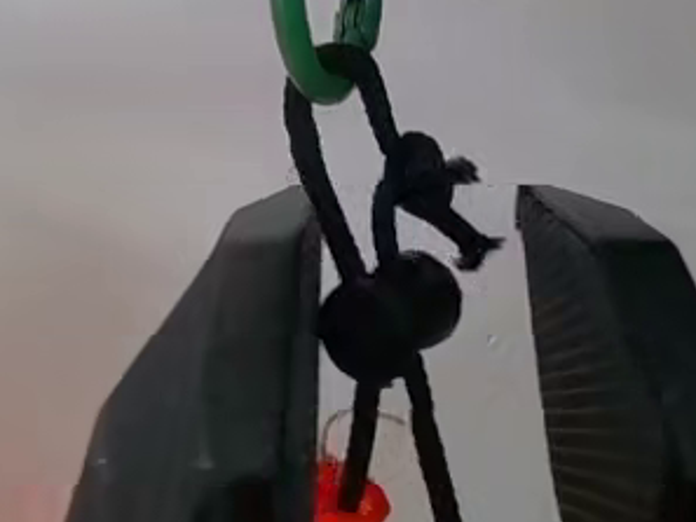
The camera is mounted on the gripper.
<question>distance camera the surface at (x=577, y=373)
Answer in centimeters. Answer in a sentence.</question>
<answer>The depth is 8.0cm.</answer>
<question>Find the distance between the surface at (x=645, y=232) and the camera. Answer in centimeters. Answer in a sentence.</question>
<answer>That's 8.2cm.</answer>
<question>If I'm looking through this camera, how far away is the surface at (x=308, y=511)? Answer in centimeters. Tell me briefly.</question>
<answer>Roughly 7.2cm from the viewpoint.</answer>
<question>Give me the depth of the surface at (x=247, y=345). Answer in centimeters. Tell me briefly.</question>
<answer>7.1cm or so.</answer>
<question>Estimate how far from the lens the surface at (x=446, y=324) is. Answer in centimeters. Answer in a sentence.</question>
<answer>It's roughly 9.1cm from the lens.</answer>
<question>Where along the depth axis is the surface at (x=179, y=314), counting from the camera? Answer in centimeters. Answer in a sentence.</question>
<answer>The depth is 7.6cm.</answer>
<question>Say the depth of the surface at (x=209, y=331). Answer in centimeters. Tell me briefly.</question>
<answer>Close to 7.2cm.</answer>
